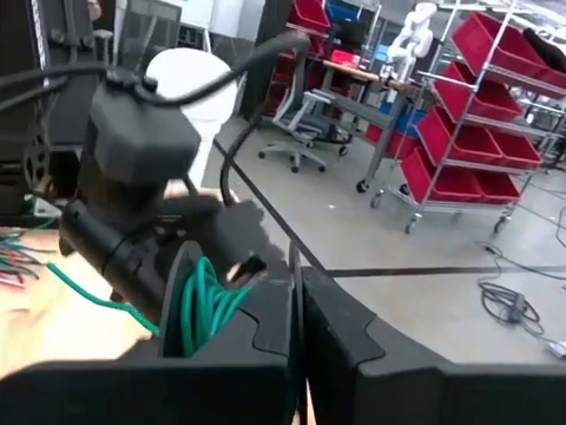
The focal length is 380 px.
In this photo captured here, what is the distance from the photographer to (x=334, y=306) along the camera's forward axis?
0.078 metres

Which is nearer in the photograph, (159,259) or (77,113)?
(159,259)

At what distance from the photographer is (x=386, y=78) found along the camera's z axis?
10.696 feet

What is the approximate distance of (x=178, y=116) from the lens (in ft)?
0.781

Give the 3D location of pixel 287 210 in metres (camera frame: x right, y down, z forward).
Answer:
(0.024, -0.013, 2.759)

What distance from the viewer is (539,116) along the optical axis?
3.371 m

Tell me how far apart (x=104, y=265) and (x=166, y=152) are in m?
0.093

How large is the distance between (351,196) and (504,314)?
1502mm

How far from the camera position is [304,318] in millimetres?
89

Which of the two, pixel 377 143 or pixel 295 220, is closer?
pixel 295 220

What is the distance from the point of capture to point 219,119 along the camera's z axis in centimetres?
187.0

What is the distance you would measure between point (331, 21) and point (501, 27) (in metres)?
2.235

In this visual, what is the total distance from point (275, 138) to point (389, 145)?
51.38 inches

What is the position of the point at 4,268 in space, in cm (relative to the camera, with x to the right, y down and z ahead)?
(-34.1, 6.8, 44.0)

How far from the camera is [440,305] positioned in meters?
2.173

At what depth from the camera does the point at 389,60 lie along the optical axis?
127.25 inches

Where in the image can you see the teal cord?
(204, 294)
